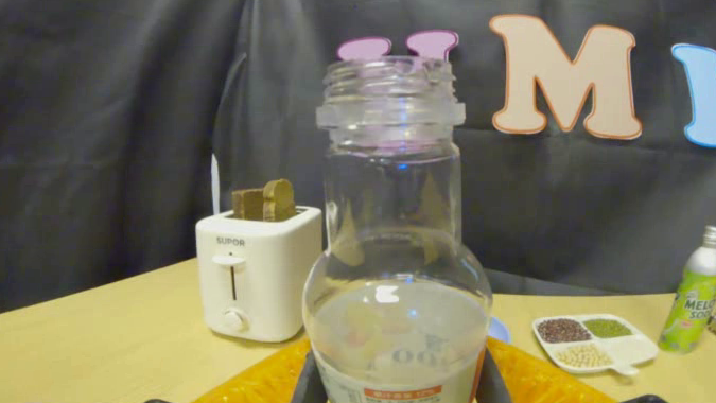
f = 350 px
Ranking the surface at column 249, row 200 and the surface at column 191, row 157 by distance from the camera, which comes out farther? The surface at column 191, row 157
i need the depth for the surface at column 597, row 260 628 mm
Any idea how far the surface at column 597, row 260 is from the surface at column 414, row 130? 761 mm
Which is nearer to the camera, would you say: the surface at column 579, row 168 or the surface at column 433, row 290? The surface at column 433, row 290
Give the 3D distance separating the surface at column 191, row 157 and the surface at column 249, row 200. 576 mm
